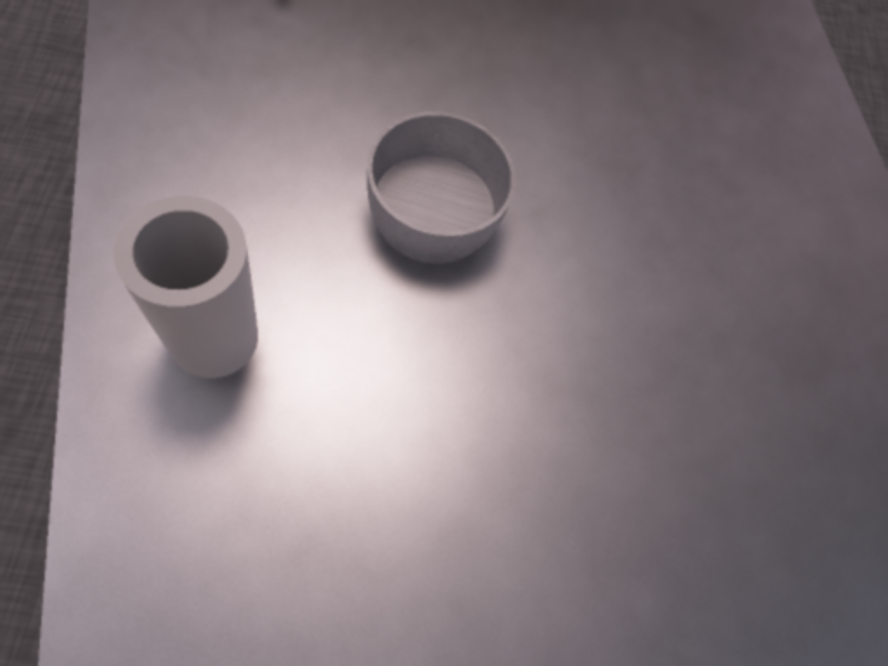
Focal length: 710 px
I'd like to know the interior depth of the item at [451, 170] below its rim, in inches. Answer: 0.8 inches
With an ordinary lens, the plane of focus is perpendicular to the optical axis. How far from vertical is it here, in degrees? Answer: 65 degrees
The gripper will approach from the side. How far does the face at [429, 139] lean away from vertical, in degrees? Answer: 7 degrees
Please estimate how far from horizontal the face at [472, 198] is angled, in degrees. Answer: 0 degrees
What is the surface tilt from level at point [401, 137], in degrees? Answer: 87 degrees
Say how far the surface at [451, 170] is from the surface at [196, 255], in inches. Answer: 4.3 inches
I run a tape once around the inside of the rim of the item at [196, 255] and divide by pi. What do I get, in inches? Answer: 1.0 inches
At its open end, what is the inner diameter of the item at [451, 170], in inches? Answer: 2.0 inches
